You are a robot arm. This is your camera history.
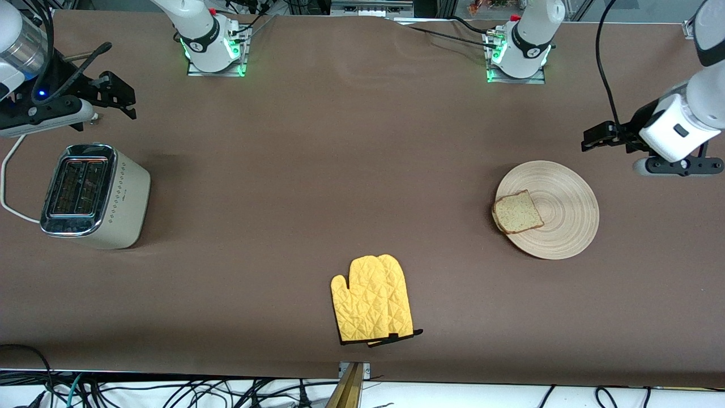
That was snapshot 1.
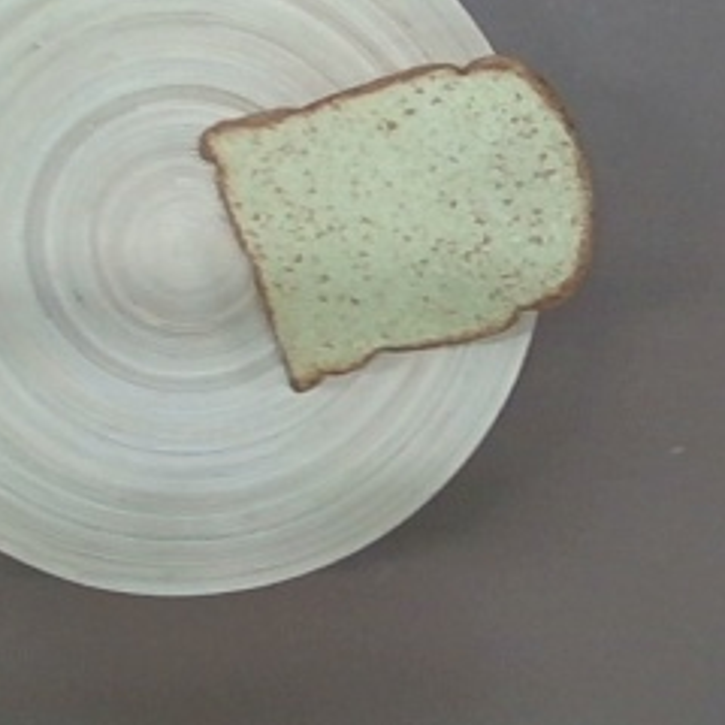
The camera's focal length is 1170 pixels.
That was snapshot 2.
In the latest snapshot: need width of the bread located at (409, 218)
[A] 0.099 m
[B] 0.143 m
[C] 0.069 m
B
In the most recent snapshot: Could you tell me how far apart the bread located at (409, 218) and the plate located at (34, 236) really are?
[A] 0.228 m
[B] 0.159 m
B
